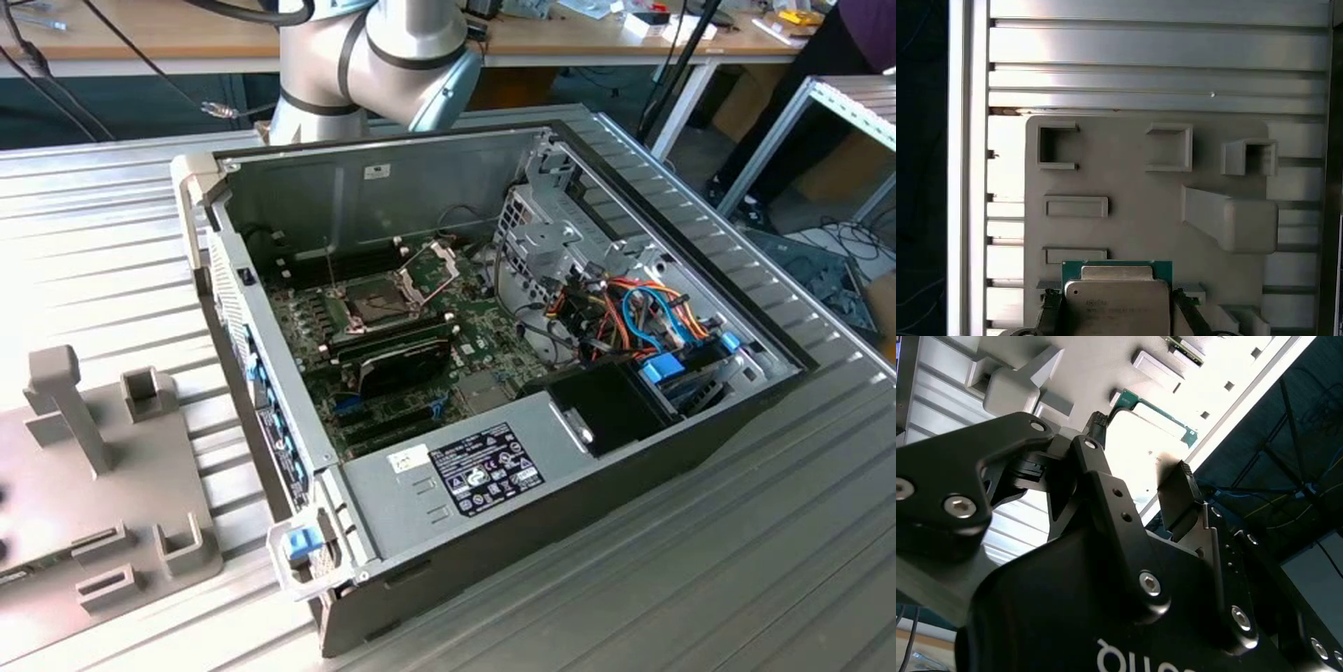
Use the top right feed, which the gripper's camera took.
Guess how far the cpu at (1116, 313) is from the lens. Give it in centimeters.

15

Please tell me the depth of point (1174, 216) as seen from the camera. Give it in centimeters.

34

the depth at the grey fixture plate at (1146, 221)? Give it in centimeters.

34

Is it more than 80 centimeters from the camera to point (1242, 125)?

No

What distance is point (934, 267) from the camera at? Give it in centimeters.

115

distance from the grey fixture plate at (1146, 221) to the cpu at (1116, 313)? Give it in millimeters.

196

